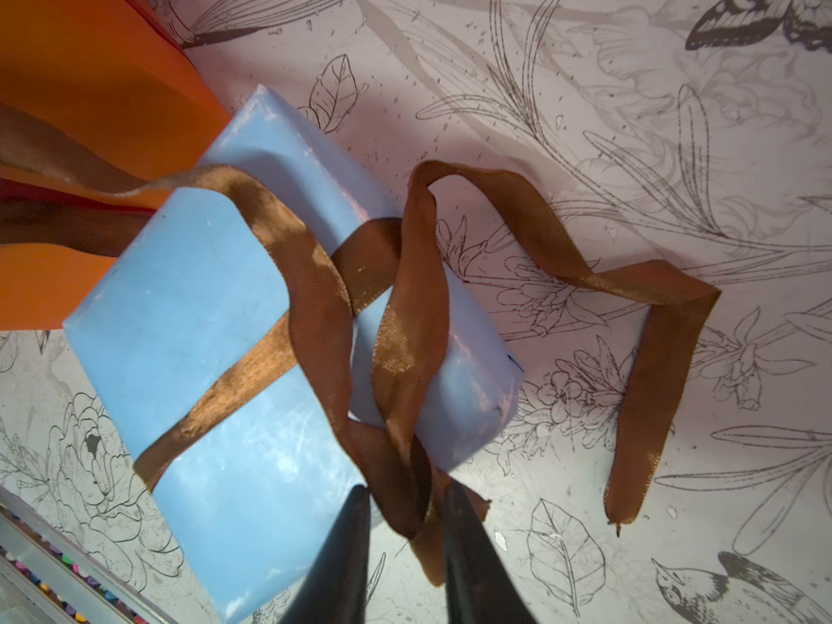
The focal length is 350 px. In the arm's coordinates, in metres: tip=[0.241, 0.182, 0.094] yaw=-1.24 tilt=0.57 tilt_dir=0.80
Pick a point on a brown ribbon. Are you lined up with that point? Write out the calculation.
Brown ribbon: at (400, 324)
Where the gripper would land: (406, 506)
Error right in the picture: about -0.002 m
Error up in the picture: about 0.046 m
Picture right, in the arm's axes = (cos(yaw), sin(yaw)) = (cos(-1.24), sin(-1.24)) = (0.325, -0.946)
Picture up, in the arm's axes = (-sin(yaw), cos(yaw)) = (0.946, 0.325)
Move = error right * picture right + error up * picture up = -0.002 * (0.325, -0.946) + 0.046 * (0.946, 0.325) = (0.043, 0.017) m
Goal = tip + move = (0.241, 0.182) + (0.043, 0.017) = (0.284, 0.199) m
Length of the move = sqrt(0.043^2 + 0.017^2) = 0.046 m
Lined up (within 0.02 m)? 0.046 >= 0.02, so no
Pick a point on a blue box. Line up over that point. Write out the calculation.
Blue box: at (217, 324)
Where the gripper would land: (406, 506)
Error right in the picture: about -0.071 m
Error up in the picture: about 0.046 m
Picture right, in the arm's axes = (cos(yaw), sin(yaw)) = (cos(-1.24), sin(-1.24)) = (0.325, -0.946)
Picture up, in the arm's axes = (-sin(yaw), cos(yaw)) = (0.946, 0.325)
Move = error right * picture right + error up * picture up = -0.071 * (0.325, -0.946) + 0.046 * (0.946, 0.325) = (0.020, 0.082) m
Goal = tip + move = (0.241, 0.182) + (0.020, 0.082) = (0.261, 0.264) m
Length of the move = sqrt(0.020^2 + 0.082^2) = 0.084 m
Already lined up (within 0.02 m)? 0.084 >= 0.02, so no
